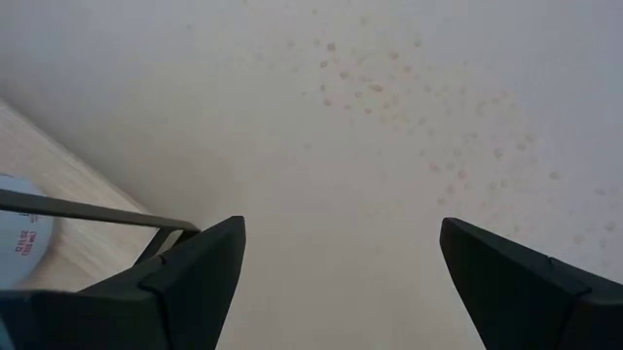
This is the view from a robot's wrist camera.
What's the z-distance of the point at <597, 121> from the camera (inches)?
7.7
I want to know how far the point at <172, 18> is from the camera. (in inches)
10.3
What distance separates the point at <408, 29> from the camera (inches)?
9.1
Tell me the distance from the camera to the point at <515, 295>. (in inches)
2.9
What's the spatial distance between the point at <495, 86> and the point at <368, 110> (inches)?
3.4
